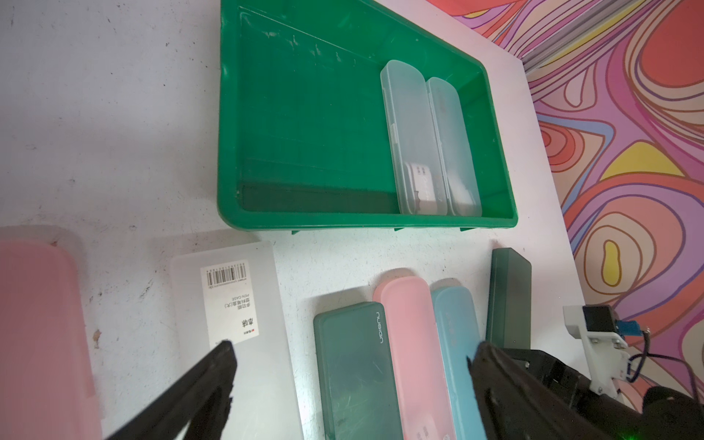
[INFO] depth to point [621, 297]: 53.0 cm
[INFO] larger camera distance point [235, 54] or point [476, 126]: point [476, 126]
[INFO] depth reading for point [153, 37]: 21.4 cm
